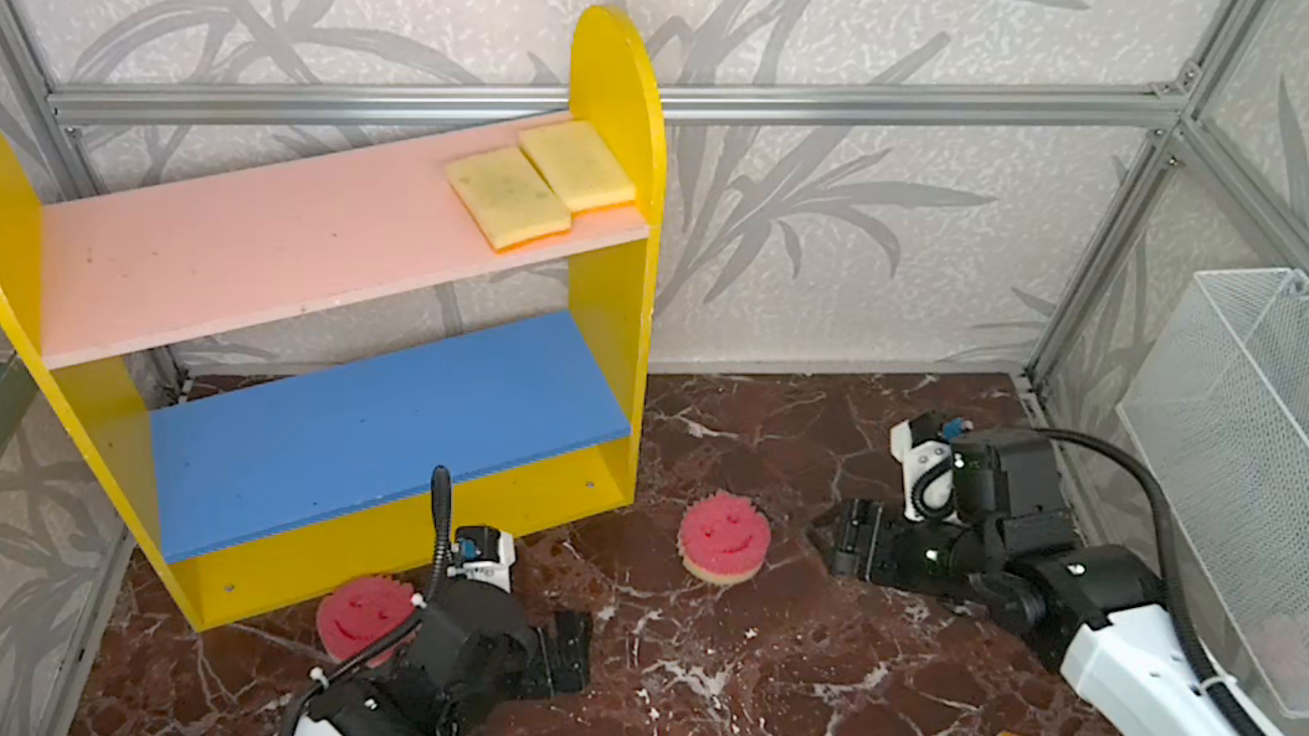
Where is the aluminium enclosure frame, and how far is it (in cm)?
(205, 106), 95.4 cm
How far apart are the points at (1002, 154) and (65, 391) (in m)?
0.99
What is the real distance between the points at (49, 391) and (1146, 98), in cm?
109.7
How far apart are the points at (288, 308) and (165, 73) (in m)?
0.41
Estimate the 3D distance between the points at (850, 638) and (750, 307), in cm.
45.8
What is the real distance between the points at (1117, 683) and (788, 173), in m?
0.71
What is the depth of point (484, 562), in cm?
73.7
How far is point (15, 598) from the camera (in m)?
0.94
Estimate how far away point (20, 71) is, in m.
0.91
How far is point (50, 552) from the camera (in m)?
1.01
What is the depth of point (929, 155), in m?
1.05
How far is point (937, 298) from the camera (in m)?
1.20
